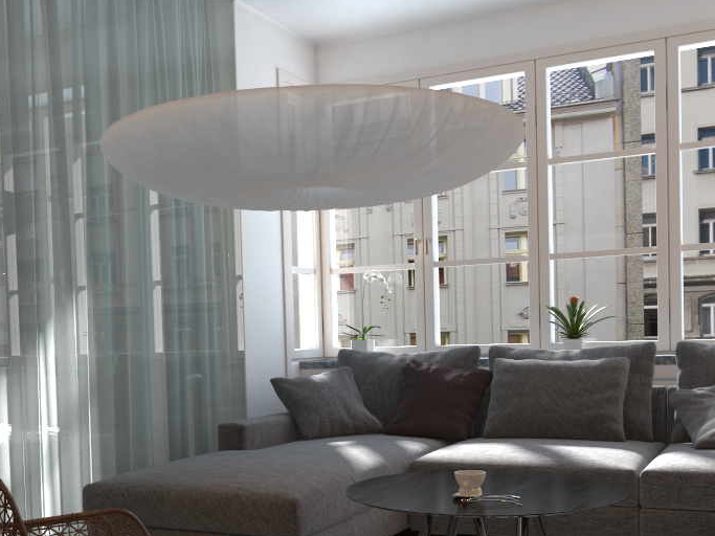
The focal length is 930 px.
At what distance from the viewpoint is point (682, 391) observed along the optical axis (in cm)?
425

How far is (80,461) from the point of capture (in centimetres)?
377

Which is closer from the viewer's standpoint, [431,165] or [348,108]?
[348,108]

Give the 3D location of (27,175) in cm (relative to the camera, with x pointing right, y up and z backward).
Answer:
(-130, 36, -364)

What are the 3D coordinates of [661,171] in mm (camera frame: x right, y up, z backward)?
(1604, 502, -5101)

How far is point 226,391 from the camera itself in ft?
15.8

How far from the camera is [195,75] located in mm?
4773

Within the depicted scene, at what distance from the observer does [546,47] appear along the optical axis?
5.40 metres

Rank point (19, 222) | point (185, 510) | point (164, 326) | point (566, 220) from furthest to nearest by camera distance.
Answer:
point (566, 220) → point (164, 326) → point (19, 222) → point (185, 510)

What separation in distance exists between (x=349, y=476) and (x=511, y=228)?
60192 millimetres

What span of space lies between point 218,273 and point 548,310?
1.87m

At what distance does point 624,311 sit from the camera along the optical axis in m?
58.5

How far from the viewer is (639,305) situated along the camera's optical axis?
58.0m

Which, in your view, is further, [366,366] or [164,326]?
[366,366]

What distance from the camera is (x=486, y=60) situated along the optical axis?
5.54 metres

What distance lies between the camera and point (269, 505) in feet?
10.3

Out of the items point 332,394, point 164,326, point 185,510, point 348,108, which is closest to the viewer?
point 348,108

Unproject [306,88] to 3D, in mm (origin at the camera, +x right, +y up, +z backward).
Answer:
(-143, 490, -2619)

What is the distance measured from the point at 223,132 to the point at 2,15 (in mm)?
1433

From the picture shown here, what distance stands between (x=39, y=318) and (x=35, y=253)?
10.1 inches

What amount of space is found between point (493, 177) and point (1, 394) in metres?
61.4

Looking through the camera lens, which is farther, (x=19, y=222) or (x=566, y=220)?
(x=566, y=220)

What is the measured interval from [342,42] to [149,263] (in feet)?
7.55
